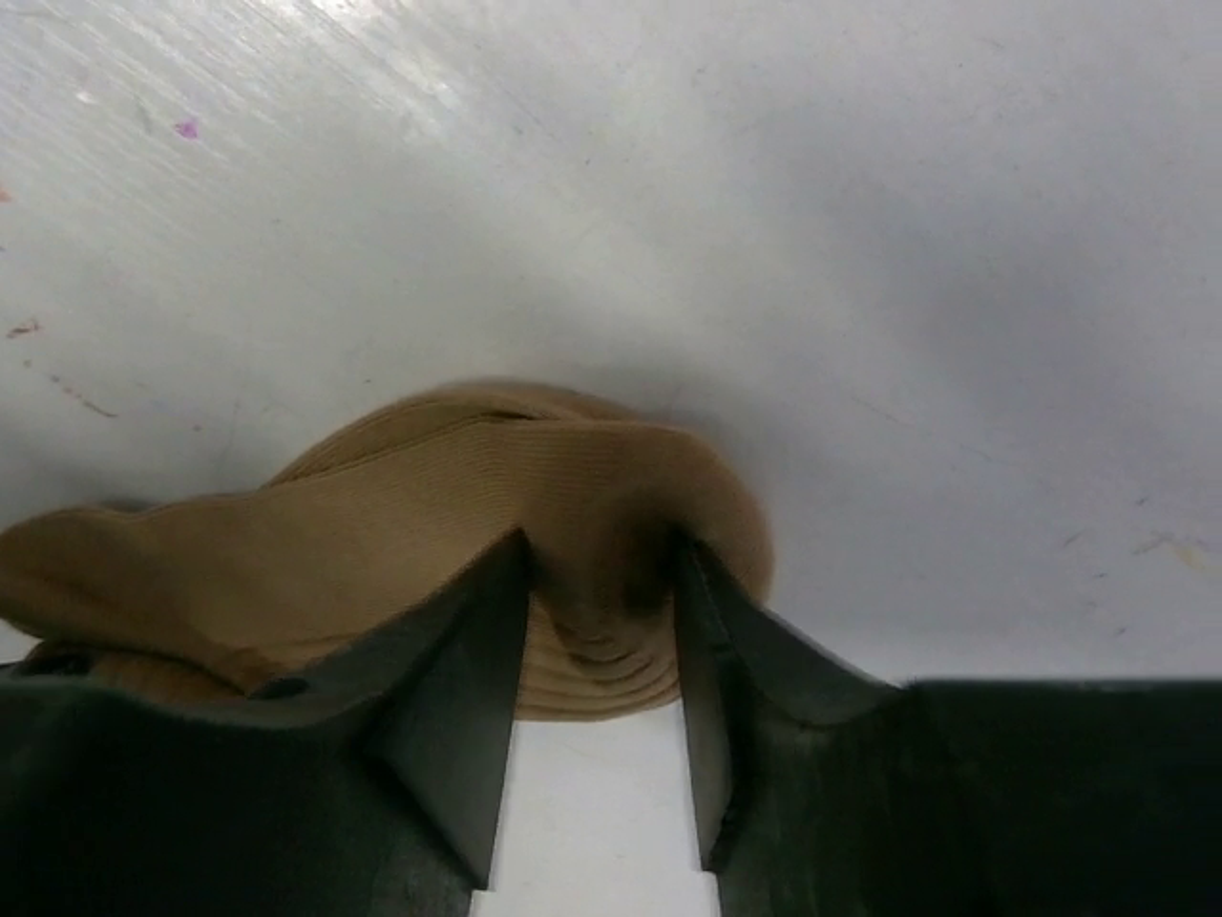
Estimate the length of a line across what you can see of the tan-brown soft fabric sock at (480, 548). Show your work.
Real size ≈ 15.8 cm
Edges: (20, 525), (770, 564)
Apparent size = sqrt((770 - 20)^2 + (564 - 525)^2) = 751 px
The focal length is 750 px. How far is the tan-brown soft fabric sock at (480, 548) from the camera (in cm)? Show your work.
Depth = focal length * real size / apparent size = 750 * 15.8 / 751 = 15.8 cm
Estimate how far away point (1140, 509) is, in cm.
13.1
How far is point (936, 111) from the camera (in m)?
0.10
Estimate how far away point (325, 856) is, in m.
0.06
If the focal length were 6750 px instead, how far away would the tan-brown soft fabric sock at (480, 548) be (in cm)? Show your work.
Depth = focal length * real size / apparent size = 6750 * 15.8 / 751 = 142.0 cm
